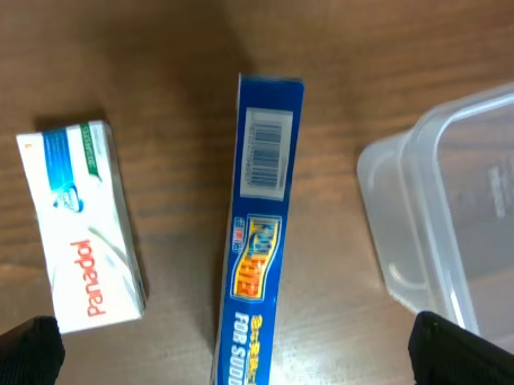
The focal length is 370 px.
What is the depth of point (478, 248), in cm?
25.9
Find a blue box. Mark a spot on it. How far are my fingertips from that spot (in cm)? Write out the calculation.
Where the fingertips would meet: pixel (223, 332), depth ≈ 9.5 cm
Blue box: pixel (271, 96), depth ≈ 14.8 cm
Forward = object depth - fingertip depth = 14.8 - 9.5 = 5.3 cm
Right of the fingertips ≈ 1.9 cm
Down from the fingertips ≈ -7.7 cm
Straight-line distance = √(forward² + right² + down²) = √(5.3² + 1.9² + (-7.7)²) = 9.5 cm
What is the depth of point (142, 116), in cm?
24.3
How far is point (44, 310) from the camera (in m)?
0.245
